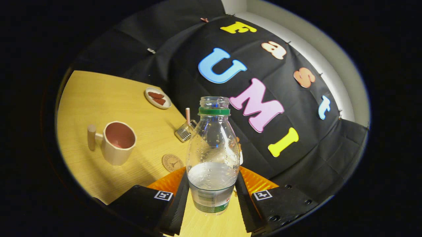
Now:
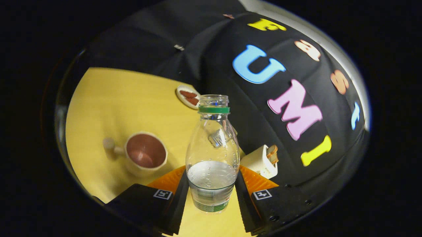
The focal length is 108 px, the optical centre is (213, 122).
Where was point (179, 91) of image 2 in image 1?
[147, 93]
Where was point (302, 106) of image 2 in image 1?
[262, 101]
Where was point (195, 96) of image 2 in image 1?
[163, 97]
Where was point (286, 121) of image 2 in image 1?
[248, 116]
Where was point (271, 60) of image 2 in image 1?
[234, 61]
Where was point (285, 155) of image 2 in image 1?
[251, 148]
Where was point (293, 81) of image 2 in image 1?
[253, 79]
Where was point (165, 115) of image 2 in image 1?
[135, 113]
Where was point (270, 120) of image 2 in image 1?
[232, 115]
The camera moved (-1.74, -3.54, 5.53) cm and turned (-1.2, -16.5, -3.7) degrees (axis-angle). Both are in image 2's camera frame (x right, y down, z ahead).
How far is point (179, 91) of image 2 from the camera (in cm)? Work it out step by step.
Same point in image 1: (147, 93)
Lens distortion: too large to triangulate
Depth by eye: about 59.2 cm
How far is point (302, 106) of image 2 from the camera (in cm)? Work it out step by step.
Same point in image 1: (262, 101)
Lens distortion: too large to triangulate
Depth by eye: about 49.3 cm
